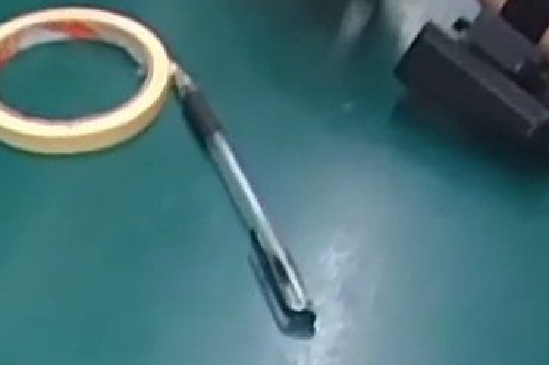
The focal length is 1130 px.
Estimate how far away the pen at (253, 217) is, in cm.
47.5
